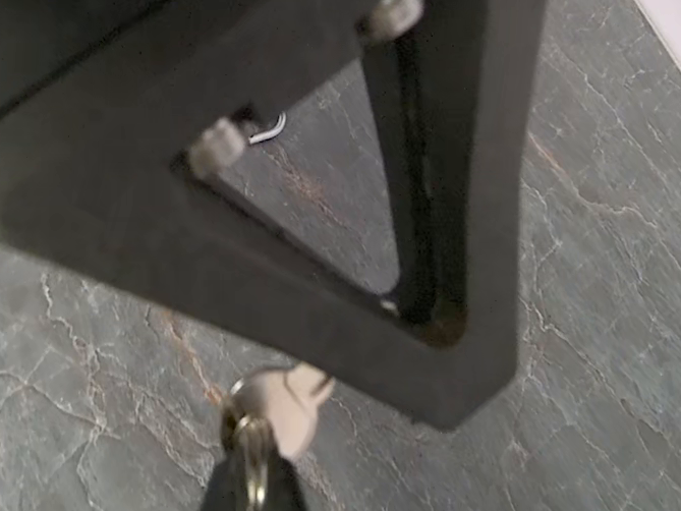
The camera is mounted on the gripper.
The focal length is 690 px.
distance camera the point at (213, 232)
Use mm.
67 millimeters
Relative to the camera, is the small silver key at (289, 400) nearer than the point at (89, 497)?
Yes
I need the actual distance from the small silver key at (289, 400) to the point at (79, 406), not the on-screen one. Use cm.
21.0 centimeters
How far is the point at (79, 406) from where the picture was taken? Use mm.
286 millimeters
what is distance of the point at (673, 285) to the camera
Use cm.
47.6 centimeters
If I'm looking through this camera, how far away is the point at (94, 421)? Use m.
0.287 meters
